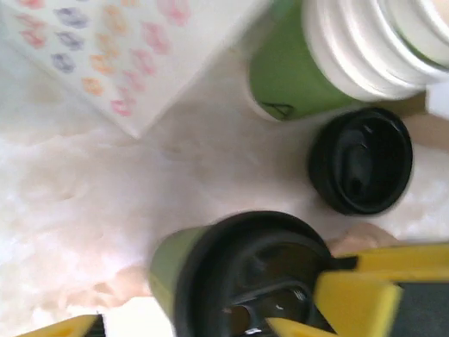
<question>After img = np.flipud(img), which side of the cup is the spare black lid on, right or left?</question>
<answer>right</answer>
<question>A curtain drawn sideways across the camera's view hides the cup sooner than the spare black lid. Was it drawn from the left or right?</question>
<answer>left</answer>
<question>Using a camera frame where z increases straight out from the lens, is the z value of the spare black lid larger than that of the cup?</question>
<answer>yes</answer>
